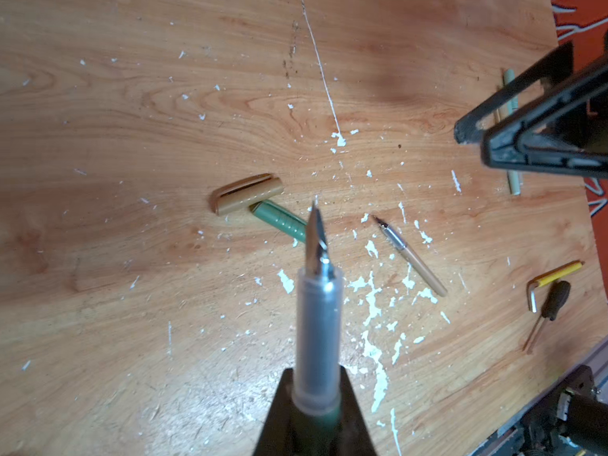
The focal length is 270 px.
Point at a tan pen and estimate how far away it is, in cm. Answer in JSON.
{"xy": [388, 230], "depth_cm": 27.7}
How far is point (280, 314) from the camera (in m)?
0.226
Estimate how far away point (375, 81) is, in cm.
29.7
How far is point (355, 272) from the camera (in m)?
0.263
